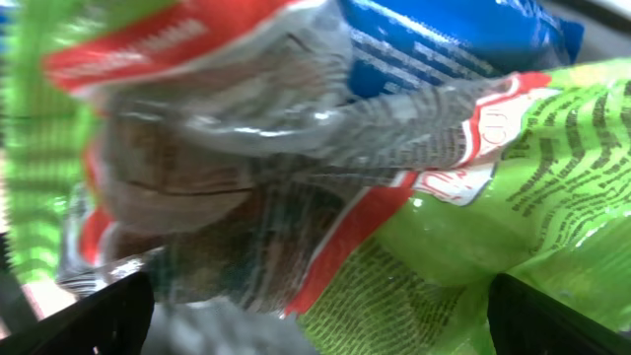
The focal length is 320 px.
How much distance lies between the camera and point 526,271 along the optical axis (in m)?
0.090

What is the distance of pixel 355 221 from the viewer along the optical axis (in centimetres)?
9.1

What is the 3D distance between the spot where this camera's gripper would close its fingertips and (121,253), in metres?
0.059

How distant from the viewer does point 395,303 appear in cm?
9.2

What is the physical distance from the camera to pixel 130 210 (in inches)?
3.63

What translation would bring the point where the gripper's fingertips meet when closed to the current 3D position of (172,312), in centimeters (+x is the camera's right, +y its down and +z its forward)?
(-6.3, 2.6, 4.6)

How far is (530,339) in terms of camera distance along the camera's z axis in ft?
0.231

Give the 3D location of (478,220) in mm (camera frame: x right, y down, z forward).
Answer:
(44, 11, 87)

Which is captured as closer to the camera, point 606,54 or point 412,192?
point 412,192

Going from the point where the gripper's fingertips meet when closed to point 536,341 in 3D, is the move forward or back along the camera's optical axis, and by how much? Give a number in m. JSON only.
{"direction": "back", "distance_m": 0.026}

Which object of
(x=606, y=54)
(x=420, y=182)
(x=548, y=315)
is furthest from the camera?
(x=606, y=54)

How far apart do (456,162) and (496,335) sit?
0.047m

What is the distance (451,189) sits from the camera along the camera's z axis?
0.088m

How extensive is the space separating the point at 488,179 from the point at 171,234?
0.091m

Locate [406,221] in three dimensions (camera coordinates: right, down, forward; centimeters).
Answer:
(2.5, 1.2, 8.9)

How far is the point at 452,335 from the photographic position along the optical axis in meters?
0.092

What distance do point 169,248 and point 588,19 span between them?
0.512 feet

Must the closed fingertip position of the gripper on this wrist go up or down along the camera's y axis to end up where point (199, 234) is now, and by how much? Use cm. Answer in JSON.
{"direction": "up", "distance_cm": 1.7}

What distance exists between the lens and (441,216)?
0.088 meters

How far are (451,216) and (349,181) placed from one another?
3.0 centimetres

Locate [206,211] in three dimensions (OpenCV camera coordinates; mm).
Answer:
(-32, 9, 92)

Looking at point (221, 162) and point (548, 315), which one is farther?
point (221, 162)

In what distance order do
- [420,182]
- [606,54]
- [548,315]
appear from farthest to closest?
[606,54]
[420,182]
[548,315]

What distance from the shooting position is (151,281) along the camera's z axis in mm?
96

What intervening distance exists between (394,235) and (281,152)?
39 millimetres

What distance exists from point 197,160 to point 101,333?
1.86 inches
